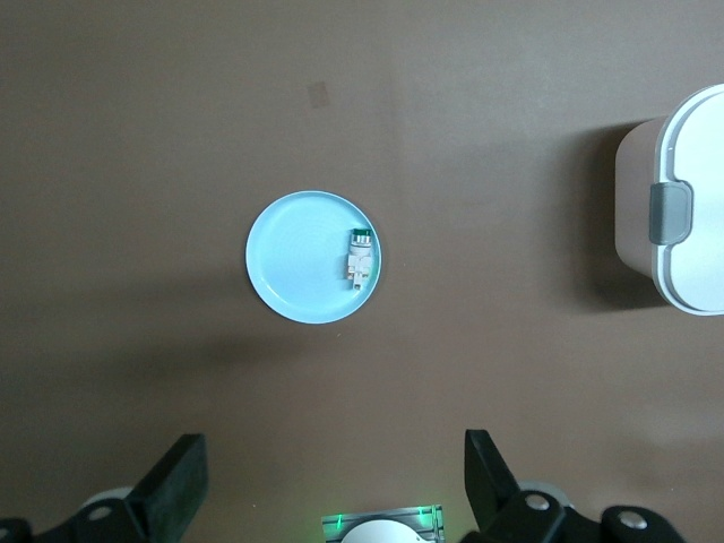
From the viewpoint of this photo, the spot at 622,403 is 663 mm away.
From the viewpoint of this photo, the spot at 293,358 is 650 mm away.
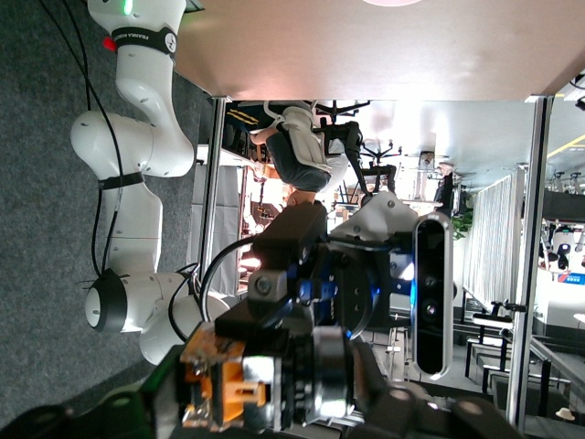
From the viewpoint of this photo, the spot at 381,58 is 1002 mm away.
From the viewpoint of this photo, the spot at 357,273 is 270 mm away.
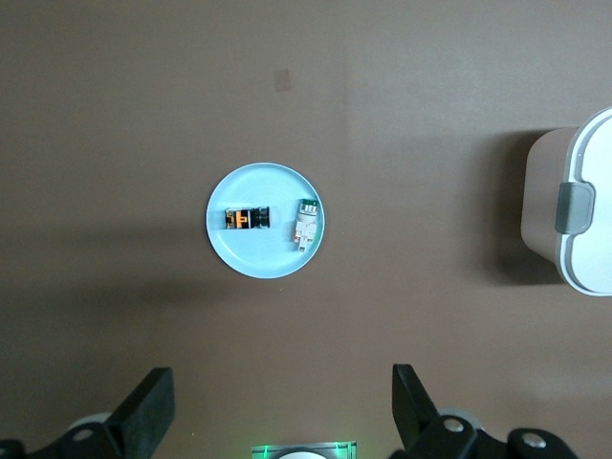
From the viewpoint of this photo, the spot at 366,186 is 591 mm away.
From the viewpoint of this photo, the spot at 144,429 is 123 mm away.
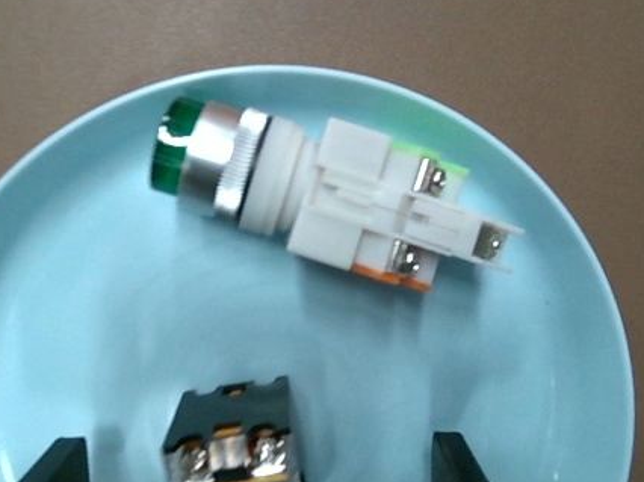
From the viewpoint of this photo, the spot at 197,245 is 157 mm away.
From the viewpoint of this photo, the spot at 185,284 is 158 mm away.
